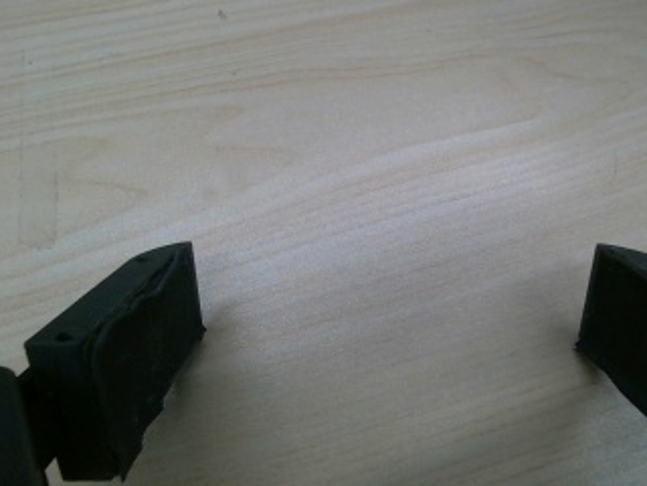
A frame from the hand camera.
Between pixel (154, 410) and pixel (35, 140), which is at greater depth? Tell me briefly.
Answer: When pixel (154, 410) and pixel (35, 140) are compared by camera distance, the farther is pixel (35, 140).
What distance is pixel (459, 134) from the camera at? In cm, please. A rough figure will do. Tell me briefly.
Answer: In camera coordinates, pixel (459, 134) has a depth of 12 centimetres.
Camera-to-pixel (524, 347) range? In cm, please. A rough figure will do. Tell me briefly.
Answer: Relative to the camera, pixel (524, 347) sits at a depth of 10 centimetres.
